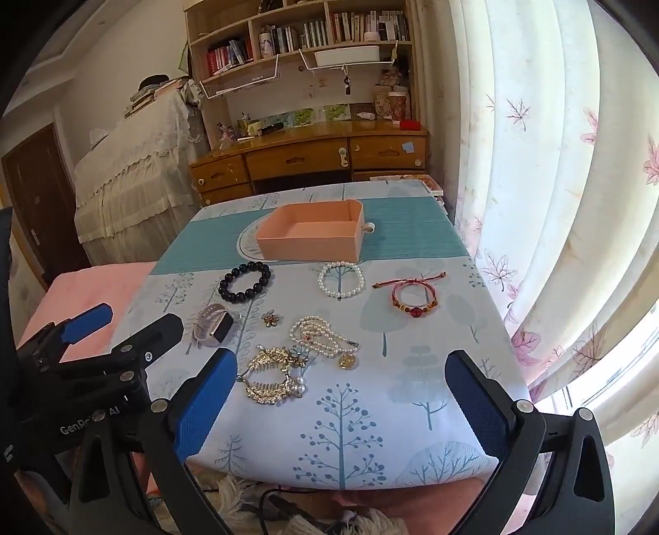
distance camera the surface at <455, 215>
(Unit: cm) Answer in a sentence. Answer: In this image, the depth of the surface at <455, 215> is roughly 84.1 cm.
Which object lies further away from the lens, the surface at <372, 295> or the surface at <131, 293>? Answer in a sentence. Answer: Of the pair the surface at <372, 295> and the surface at <131, 293>, the one farther out is the surface at <131, 293>.
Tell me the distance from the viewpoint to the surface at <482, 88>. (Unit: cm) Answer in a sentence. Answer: Seen from the camera, the surface at <482, 88> lies at a depth of 39.9 cm.
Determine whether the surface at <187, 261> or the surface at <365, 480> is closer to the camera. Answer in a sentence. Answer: Comparing the surface at <187, 261> and the surface at <365, 480>, the smaller distance from the camera belongs to the surface at <365, 480>.
